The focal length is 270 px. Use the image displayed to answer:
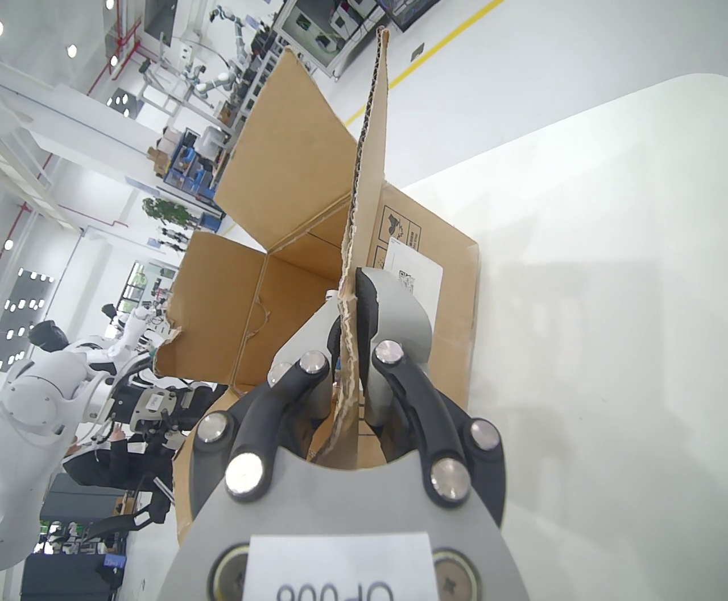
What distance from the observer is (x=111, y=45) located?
436.3 centimetres

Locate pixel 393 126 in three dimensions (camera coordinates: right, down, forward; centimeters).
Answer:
(27.4, -114.8, 191.3)

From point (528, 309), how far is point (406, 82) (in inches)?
91.17

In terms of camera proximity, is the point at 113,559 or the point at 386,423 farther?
the point at 113,559

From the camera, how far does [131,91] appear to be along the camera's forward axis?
4.494 metres

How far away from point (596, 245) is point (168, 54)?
6380 millimetres

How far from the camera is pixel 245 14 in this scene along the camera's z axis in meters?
3.853

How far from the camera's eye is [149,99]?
4.245 metres

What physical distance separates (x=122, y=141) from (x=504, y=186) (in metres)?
5.846

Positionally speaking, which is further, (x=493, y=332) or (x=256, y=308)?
(x=256, y=308)

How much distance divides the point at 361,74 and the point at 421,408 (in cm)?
337.3

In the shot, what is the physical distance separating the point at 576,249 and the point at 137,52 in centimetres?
740.3

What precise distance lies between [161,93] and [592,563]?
617.4 centimetres

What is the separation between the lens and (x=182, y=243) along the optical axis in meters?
5.480

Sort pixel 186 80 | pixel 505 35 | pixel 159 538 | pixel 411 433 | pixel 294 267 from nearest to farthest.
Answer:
pixel 411 433 → pixel 294 267 → pixel 505 35 → pixel 159 538 → pixel 186 80

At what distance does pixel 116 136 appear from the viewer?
4061 millimetres

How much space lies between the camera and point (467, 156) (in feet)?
4.149

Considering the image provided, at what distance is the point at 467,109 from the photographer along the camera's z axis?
137.2 cm

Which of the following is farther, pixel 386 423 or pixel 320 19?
pixel 320 19

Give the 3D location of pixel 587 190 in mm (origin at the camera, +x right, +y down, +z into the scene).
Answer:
(234, -97, 258)

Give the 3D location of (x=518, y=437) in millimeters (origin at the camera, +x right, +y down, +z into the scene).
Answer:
(149, 136, 238)

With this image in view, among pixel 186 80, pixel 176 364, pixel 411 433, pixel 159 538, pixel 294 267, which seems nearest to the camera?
pixel 411 433

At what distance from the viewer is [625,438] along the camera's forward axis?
18.2 cm
